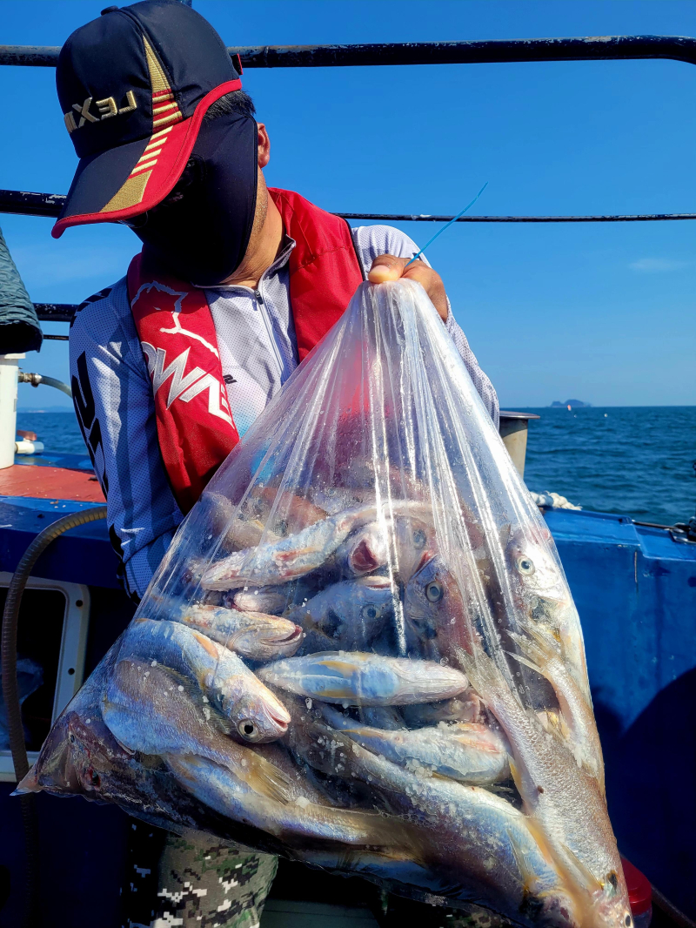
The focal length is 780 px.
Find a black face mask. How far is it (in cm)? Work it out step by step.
Location: (207, 206)
Opposite edges: (177, 277), (244, 117)
Size in the image = sqrt((244 - 177)^2 + (277 - 117)^2) = 173 px
Actual size: about 15.5 cm
Distance = focal length * actual size / size in the image = 780 * 15.5 / 173 = 69.9 cm
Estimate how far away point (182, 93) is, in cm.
66.1
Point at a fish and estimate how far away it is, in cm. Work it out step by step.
Location: (281, 814)
Opposite edges: (170, 768), (398, 845)
Size in the image = sqrt((398 - 170)^2 + (845 - 768)^2) = 241 px
Actual size: about 16.1 cm
Distance = focal length * actual size / size in the image = 780 * 16.1 / 241 = 52.1 cm
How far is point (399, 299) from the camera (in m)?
0.65
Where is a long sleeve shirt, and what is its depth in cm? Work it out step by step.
Location: (244, 378)
Opposite edges: (92, 460), (407, 237)
Size in the image = sqrt((407 - 92)^2 + (460 - 237)^2) = 386 px
Actual size: about 36.6 cm
Distance = focal length * actual size / size in the image = 780 * 36.6 / 386 = 74.0 cm
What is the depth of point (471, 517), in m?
0.60
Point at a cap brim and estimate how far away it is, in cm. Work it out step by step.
Location: (135, 171)
Opposite edges: (51, 233), (240, 88)
Size in the image = sqrt((240 - 51)^2 + (233 - 88)^2) = 238 px
Actual size: about 19.8 cm
Distance = focal length * actual size / size in the image = 780 * 19.8 / 238 = 64.9 cm
